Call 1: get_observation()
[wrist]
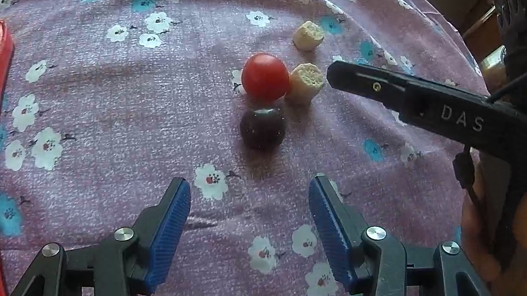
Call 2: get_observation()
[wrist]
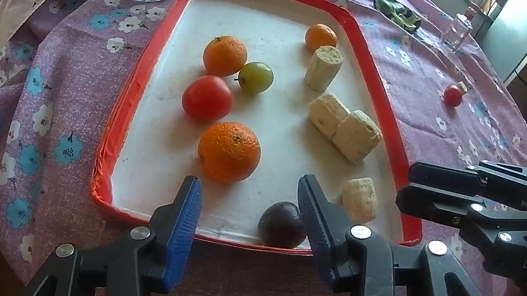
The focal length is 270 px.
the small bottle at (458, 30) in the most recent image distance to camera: 47 centimetres.
